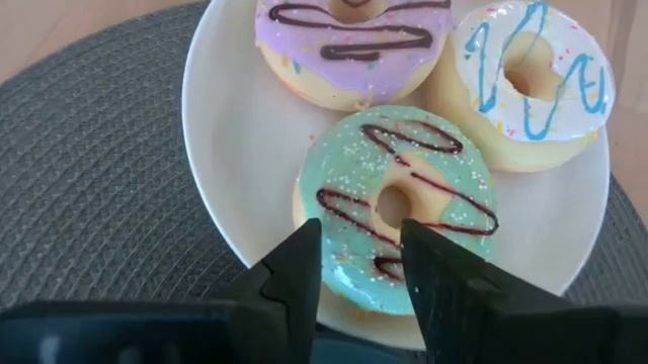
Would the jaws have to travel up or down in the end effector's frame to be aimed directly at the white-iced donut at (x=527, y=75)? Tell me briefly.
Shift up.
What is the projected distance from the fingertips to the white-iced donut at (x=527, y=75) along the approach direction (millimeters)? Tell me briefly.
66 millimetres in the pointing direction.
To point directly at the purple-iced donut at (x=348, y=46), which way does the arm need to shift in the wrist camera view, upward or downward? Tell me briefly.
Needs to go up.
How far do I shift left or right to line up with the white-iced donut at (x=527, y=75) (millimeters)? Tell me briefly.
85 millimetres right, more or less.
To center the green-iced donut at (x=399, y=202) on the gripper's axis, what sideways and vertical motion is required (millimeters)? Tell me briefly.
Slide 19 millimetres right and 4 millimetres up.
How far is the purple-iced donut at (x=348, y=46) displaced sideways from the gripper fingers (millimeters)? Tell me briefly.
I'd say 1 millimetre left.
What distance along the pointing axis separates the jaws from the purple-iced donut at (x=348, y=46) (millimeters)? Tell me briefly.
38 millimetres more.
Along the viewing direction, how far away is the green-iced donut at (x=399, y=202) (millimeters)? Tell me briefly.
The camera is 126 millimetres from the green-iced donut at (x=399, y=202).
